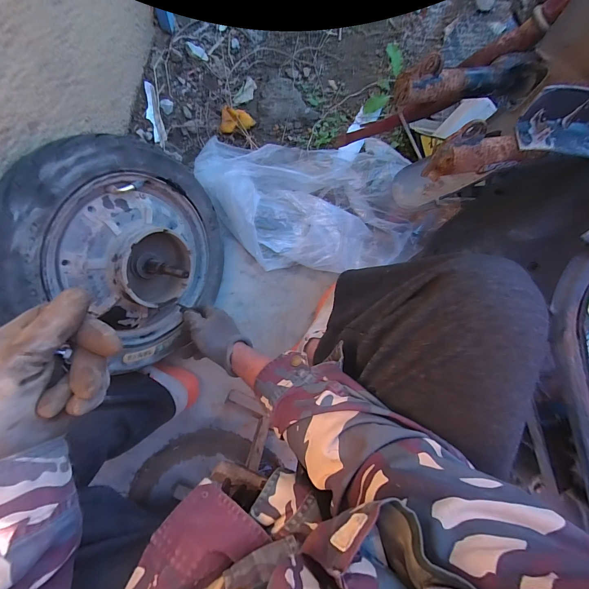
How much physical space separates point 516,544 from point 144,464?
27.80 inches

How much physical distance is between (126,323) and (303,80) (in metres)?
0.682

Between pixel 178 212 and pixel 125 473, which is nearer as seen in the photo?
pixel 178 212

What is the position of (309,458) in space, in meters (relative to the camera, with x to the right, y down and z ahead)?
(0.016, 0.171, 0.335)

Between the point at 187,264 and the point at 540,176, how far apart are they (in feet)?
1.959

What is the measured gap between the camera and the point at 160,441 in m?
0.693

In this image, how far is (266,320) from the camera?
28.44 inches

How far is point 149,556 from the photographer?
299 mm

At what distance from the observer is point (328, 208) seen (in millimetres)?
678

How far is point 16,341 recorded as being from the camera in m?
0.227

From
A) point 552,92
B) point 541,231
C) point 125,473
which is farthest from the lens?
point 125,473

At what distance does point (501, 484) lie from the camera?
24.1cm

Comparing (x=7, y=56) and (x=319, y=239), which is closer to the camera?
(x=7, y=56)

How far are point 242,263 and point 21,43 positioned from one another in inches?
17.62

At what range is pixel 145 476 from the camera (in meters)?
0.689

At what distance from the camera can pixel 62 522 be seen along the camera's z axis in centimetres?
24.3

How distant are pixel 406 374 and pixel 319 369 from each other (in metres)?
0.108

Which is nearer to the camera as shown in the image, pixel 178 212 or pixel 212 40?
pixel 178 212

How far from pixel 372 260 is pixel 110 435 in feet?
1.882

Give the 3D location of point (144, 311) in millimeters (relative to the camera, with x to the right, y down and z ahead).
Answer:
(-241, 28, 515)

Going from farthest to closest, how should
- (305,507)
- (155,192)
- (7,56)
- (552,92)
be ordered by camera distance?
(155,192)
(7,56)
(305,507)
(552,92)

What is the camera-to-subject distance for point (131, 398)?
1.661ft

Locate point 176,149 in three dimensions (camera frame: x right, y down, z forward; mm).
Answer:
(-267, -330, 726)
